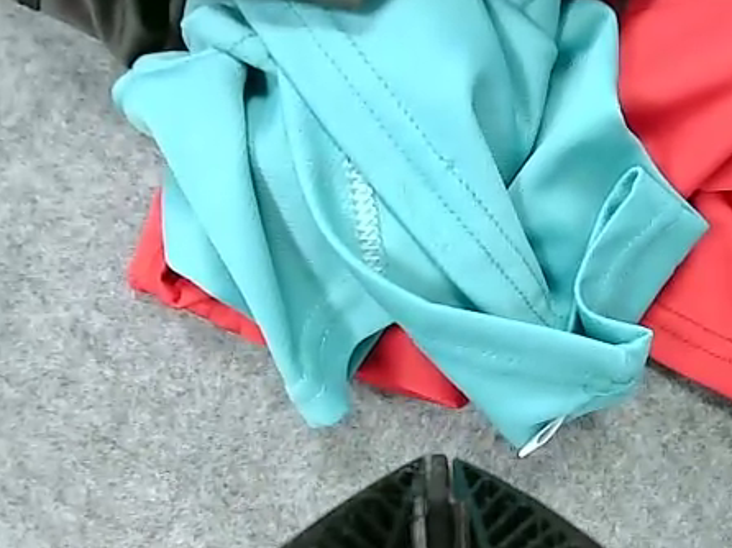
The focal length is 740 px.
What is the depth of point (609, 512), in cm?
25.6
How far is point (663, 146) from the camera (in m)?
0.219
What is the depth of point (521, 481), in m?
0.253
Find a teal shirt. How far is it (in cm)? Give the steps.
Location: (422, 163)
Endpoints: (335, 11), (523, 442)
Size in the image = sqrt((523 - 335)^2 + (442 - 11)^2) = 470 px
True size ≈ 12.2 cm
Depth = focal length * true size / size in the image = 740 * 12.2 / 470 = 19.2 cm
